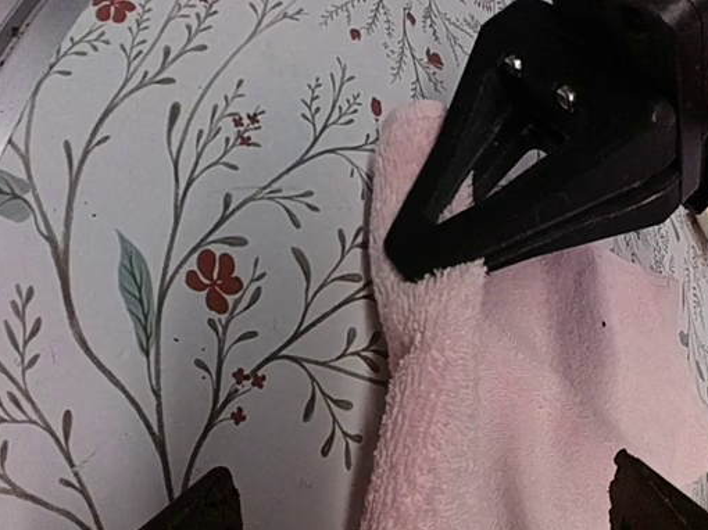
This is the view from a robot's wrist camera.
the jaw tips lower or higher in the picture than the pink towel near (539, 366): lower
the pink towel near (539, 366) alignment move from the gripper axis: 5cm to the right, 3cm down
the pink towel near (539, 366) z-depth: 18cm
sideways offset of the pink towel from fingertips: 5cm to the right
